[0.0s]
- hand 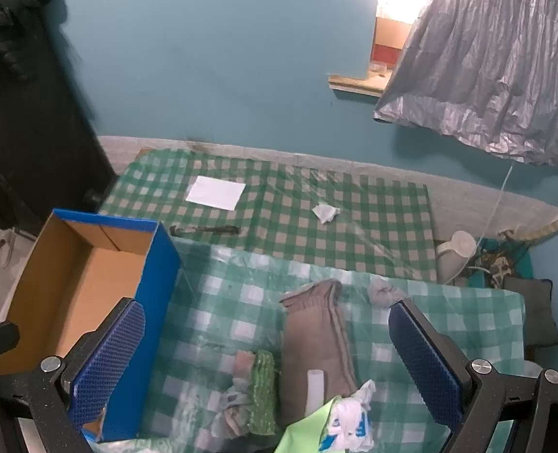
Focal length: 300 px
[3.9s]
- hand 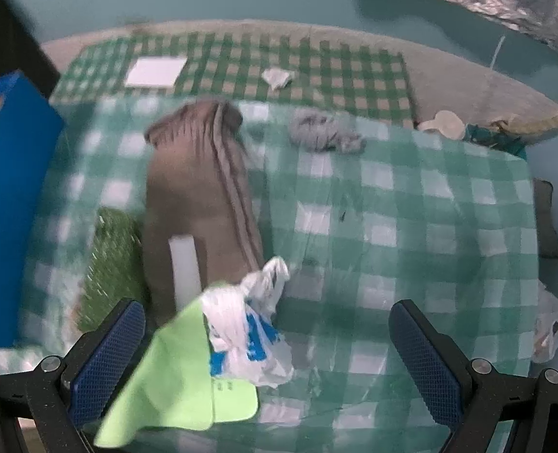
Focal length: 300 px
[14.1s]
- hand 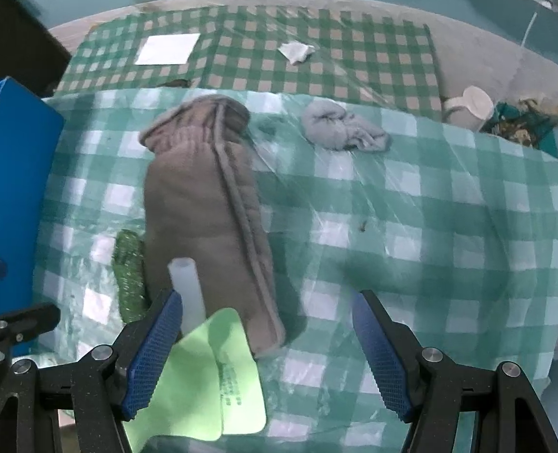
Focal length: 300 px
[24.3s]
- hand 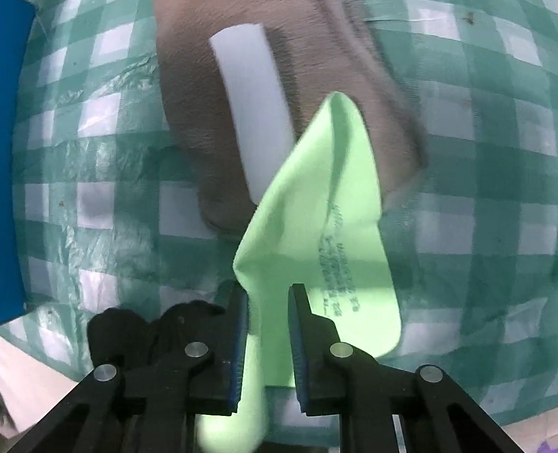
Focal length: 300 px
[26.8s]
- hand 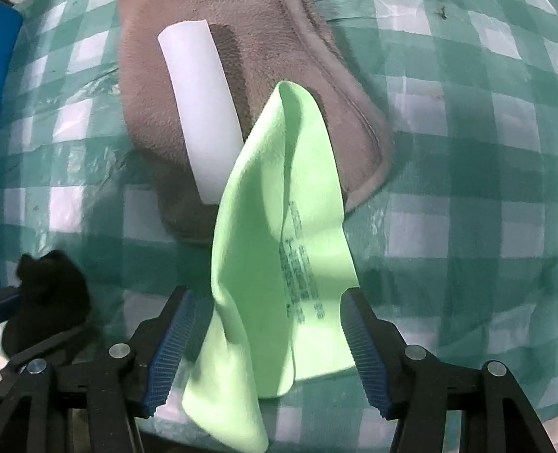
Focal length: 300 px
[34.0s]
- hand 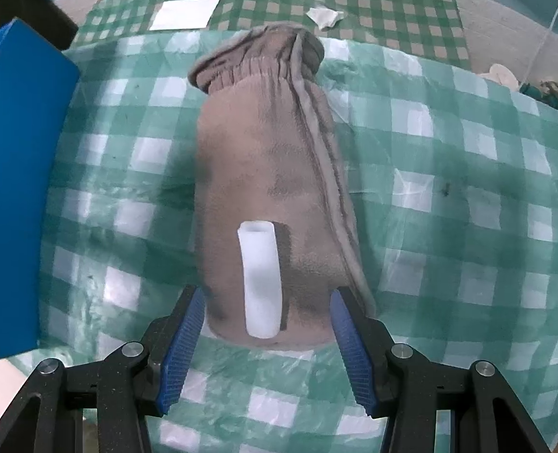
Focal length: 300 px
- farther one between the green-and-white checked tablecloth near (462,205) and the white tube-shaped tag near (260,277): green-and-white checked tablecloth
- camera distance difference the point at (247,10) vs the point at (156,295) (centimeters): 36.8
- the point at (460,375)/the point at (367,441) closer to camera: point at (460,375)
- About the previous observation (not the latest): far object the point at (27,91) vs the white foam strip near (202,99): point at (27,91)
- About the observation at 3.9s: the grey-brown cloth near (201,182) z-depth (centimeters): 22.1
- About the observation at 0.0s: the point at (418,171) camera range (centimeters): 95.5
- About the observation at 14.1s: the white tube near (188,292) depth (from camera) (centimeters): 19.4
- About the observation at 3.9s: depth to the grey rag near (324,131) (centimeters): 26.6
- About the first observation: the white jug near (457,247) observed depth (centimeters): 98.1
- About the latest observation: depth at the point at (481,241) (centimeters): 18.9
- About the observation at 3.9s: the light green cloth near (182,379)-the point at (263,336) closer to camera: point at (263,336)
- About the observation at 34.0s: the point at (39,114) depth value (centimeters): 19.7
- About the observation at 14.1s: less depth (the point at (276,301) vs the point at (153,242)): point at (153,242)
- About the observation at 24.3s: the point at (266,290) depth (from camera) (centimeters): 13.6
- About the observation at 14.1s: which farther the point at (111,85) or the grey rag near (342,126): point at (111,85)
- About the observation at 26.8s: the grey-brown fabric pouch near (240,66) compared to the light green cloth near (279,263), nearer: grey-brown fabric pouch
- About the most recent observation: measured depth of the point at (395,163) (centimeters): 20.2
